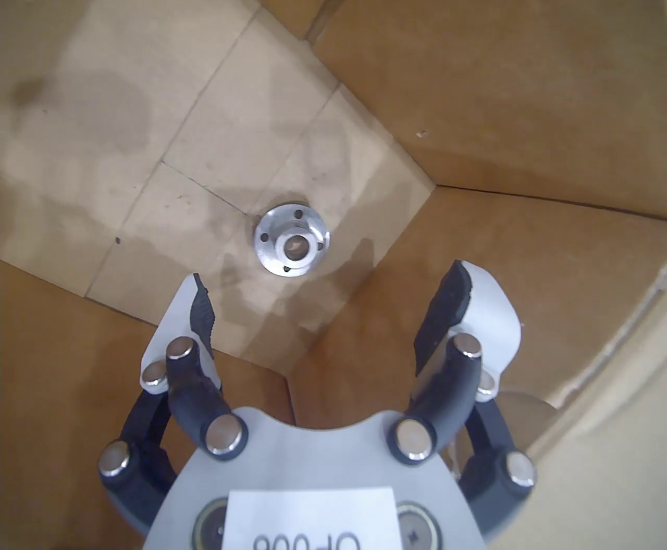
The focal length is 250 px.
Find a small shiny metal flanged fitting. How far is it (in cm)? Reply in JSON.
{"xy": [293, 237], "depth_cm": 18.5}
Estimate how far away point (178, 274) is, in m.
0.183
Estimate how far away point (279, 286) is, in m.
0.213
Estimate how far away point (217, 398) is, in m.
0.069
